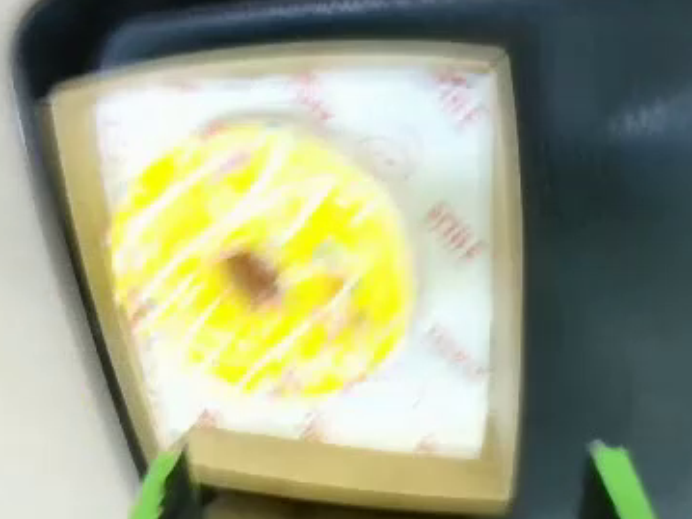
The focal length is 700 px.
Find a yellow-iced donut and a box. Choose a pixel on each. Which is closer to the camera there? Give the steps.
Yellow-iced donut: at (261, 249), depth ≈ 19.9 cm
Box: at (278, 465), depth ≈ 24.0 cm
Depths: 19.9 < 24.0
Closer to the camera: yellow-iced donut
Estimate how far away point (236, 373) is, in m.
0.225
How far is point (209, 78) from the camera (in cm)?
18.3
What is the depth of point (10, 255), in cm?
27.2
